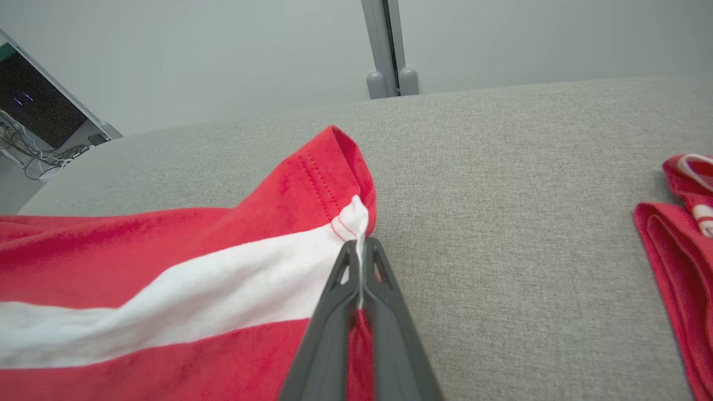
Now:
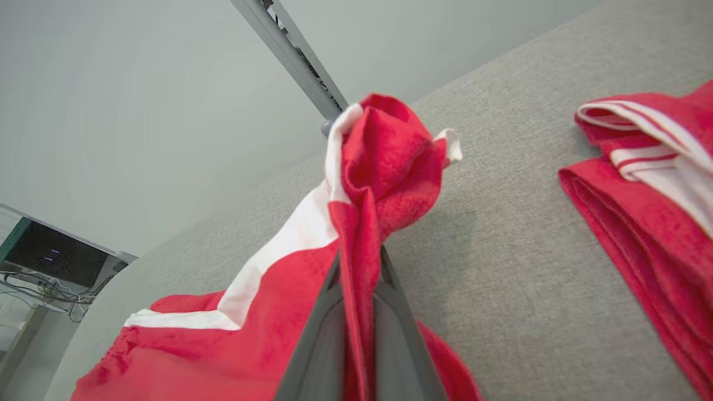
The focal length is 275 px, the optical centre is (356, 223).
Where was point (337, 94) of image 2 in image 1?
[398, 49]
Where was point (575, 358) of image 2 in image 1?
[610, 364]
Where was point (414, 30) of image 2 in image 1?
[502, 17]
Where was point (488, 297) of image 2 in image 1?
[538, 290]
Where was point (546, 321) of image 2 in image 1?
[590, 326]
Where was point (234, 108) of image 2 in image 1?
[286, 17]
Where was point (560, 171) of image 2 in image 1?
[640, 205]
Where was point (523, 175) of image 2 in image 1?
[598, 196]
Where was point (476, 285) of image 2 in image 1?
[528, 277]
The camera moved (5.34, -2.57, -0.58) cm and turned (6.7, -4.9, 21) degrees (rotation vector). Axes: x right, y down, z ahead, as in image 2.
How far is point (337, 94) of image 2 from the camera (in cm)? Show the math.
In image 1: (398, 49)
Lens distortion: small
Without the rotation = (398, 49) rotated by (-6.7, 4.9, -21) degrees = (362, 82)
Shift in x = 362 - 337 = 25 px
Pixels from centre = 362 - 356 = 6 px
Depth = (focal length × move right - pixels from centre × move ahead) / shift = (275 × 5.34 - 6 × (-0.58)) / 25 = (1468.5 - (-3.48)) / 25 = 1471.98 / 25 = 58.9 cm
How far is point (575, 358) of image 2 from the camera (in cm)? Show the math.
In image 1: (610, 364)
Lens distortion: too large to triangulate
Estimated depth ≈ 10.8 cm
